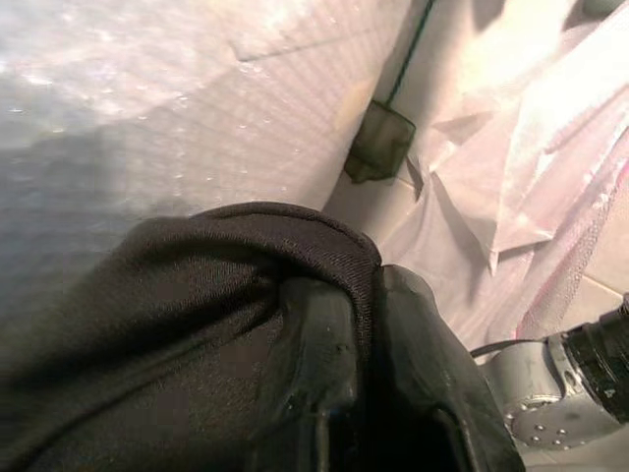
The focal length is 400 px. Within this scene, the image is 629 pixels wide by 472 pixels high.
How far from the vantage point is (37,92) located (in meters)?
0.10

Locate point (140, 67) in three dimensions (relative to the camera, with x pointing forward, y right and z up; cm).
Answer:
(12.5, -5.6, 5.3)

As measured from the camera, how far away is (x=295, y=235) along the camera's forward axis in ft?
0.31

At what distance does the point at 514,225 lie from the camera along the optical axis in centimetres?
42.6

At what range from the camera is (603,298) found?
0.44 m

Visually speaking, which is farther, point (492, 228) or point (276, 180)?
point (492, 228)

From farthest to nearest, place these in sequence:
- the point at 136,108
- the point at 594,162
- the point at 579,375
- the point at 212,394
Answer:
the point at 594,162
the point at 579,375
the point at 136,108
the point at 212,394

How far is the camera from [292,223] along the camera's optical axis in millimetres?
100

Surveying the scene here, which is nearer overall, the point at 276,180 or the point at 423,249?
the point at 276,180

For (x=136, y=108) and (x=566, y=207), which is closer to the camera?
(x=136, y=108)

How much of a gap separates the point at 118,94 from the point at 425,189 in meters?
0.43

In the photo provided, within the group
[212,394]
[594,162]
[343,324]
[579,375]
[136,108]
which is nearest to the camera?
[343,324]

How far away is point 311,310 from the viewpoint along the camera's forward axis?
2.92 inches

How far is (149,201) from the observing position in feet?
0.50

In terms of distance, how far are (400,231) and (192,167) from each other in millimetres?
431

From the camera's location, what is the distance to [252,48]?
16.5 centimetres

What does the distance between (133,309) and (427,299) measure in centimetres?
6.7

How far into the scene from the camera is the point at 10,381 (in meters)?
0.10

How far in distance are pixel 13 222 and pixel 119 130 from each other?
0.133 feet

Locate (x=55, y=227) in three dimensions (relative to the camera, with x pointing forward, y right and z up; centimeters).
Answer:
(12.3, -8.1, 0.3)

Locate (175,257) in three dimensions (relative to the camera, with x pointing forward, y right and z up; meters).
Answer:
(0.096, -0.035, -0.005)

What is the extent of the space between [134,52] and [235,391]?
0.10m

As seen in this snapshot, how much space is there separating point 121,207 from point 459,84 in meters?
0.47
